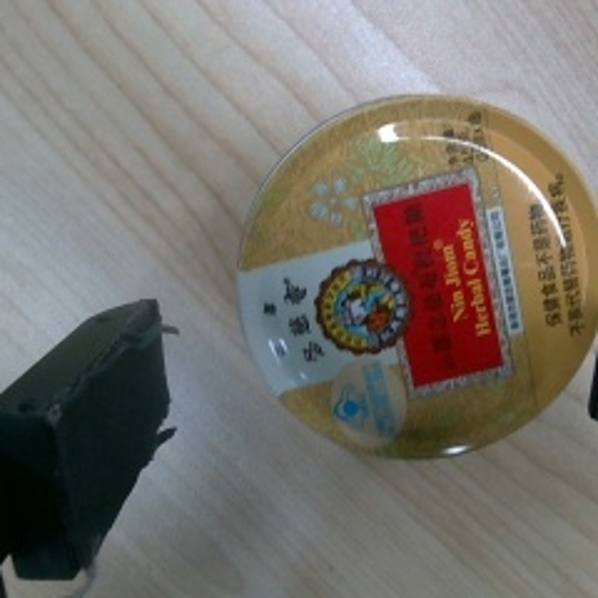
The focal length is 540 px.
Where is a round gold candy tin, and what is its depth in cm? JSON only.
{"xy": [422, 267], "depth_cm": 9.9}
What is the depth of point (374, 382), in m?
0.104
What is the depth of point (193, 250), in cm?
12.0
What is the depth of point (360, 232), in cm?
9.7
